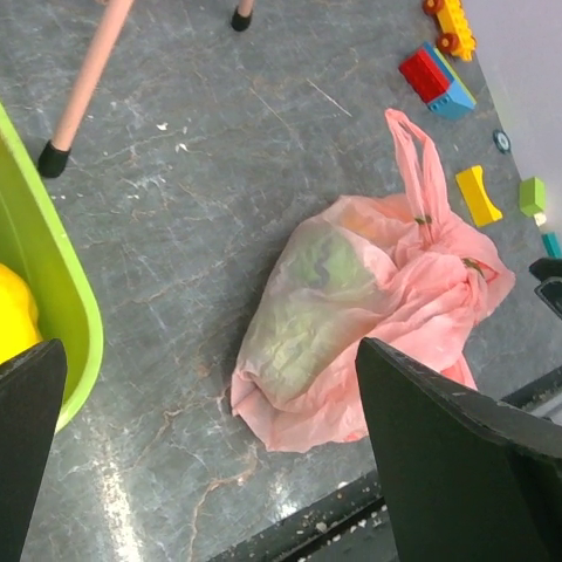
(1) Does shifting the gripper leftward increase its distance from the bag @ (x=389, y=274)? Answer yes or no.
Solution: yes
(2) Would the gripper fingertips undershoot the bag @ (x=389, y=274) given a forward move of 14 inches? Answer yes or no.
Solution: no
